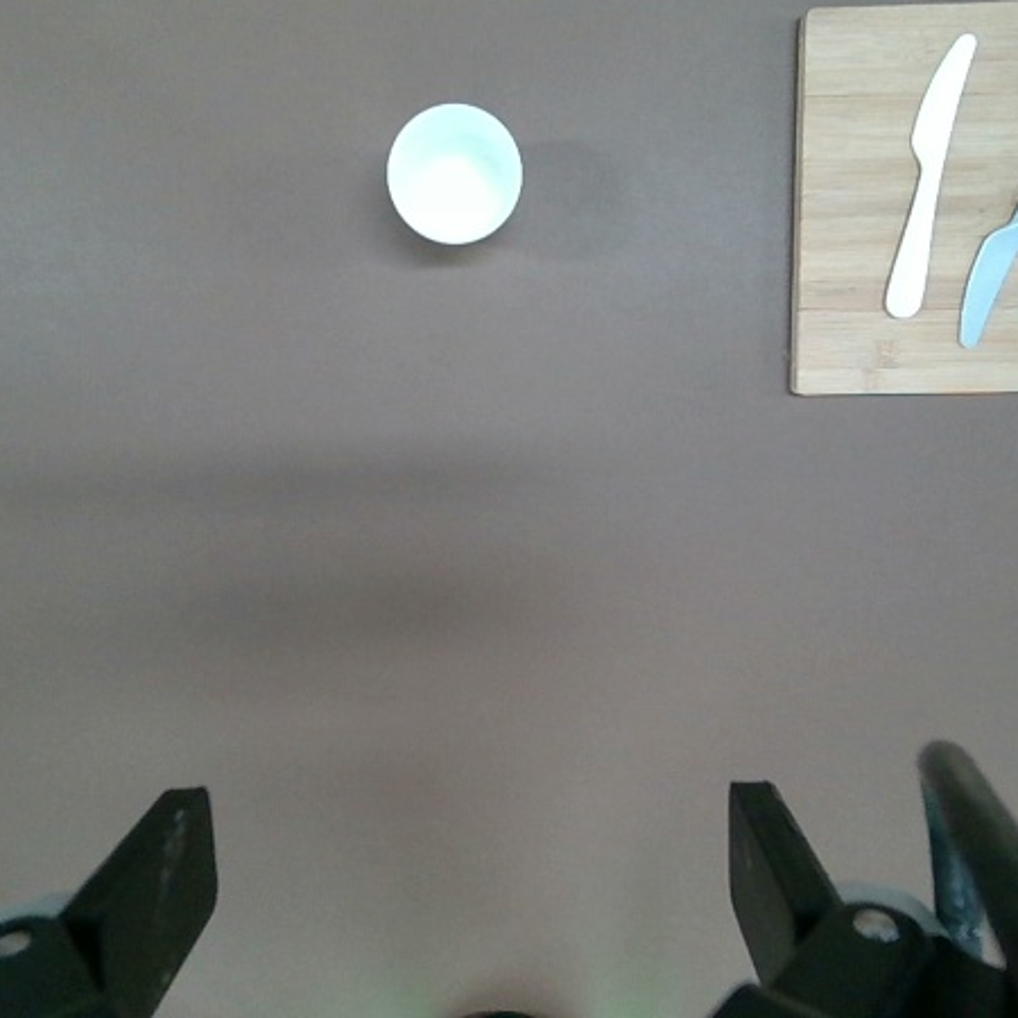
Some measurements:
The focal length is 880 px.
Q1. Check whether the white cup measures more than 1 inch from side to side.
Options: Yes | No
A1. Yes

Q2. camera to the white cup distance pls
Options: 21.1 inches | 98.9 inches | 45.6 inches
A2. 21.1 inches

